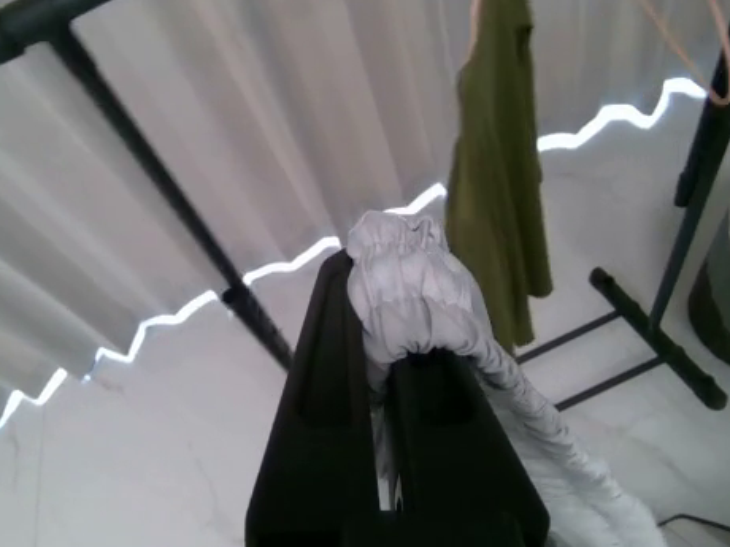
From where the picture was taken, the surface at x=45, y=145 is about 1076 mm away.
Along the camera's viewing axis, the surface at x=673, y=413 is 1152 mm out.
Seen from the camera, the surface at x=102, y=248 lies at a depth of 1353 mm.
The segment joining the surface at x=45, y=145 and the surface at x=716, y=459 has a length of 1552 mm.
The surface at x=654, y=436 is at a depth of 1133 mm.
